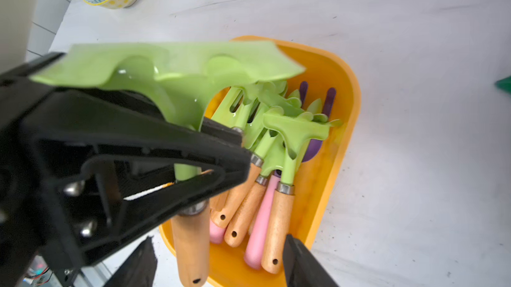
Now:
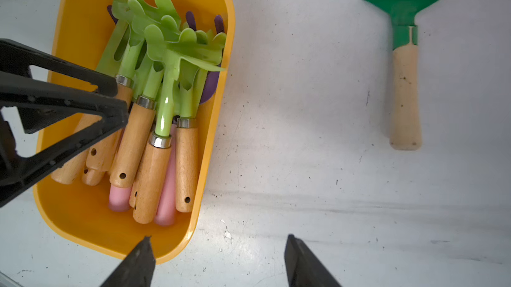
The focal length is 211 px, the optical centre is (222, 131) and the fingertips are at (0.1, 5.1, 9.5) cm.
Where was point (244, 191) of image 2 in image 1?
[335, 254]
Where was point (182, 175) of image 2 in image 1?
[274, 236]
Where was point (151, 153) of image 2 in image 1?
[251, 202]
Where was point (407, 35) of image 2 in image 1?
out of view
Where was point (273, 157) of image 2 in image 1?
[371, 228]
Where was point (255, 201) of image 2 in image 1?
[345, 268]
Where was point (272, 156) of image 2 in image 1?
[370, 227]
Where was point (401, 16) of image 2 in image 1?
out of view
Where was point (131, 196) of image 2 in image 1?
[226, 234]
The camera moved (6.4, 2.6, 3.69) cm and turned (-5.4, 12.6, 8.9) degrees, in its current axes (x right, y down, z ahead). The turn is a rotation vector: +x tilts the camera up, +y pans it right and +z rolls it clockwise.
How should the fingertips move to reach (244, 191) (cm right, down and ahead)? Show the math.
In image 1: (335, 254)
Lens distortion: small
Corrected for the turn = (335, 254) rotated by (5.4, -12.6, -8.9) degrees = (291, 206)
Disparity in x = 291 - 244 = 47 px
Pixels from centre = 291 - 222 = 69 px
Depth = (focal length * move right - pixels from centre * move ahead) / disparity = (211 * 6.4 - 69 * 3.69) / 47 = (1350.4 - 254.61) / 47 = 1095.79 / 47 = 23.3 cm
Right of the camera ≈ 2.5 cm
Down from the camera ≈ 6.2 cm
From the fingertips = (right, down, depth) - fingertips = (2.5, 6.2, 23.3) - (0.1, 5.1, 9.5) = (2.4, 1.1, 13.8) cm
Would closing now pinch that exact spot? no
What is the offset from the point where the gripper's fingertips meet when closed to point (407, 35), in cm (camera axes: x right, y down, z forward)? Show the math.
In image 1: out of view, so can't triangulate
Depth by eye ≈ 19.4 cm
Right of the camera ≈ 17.1 cm
Down from the camera ≈ -8.2 cm
From the fingertips = (right, down, depth) - fingertips = (17.1, -8.2, 19.4) - (0.1, 5.1, 9.5) = (17.0, -13.3, 9.9) cm
Would closing now pinch that exact spot? no
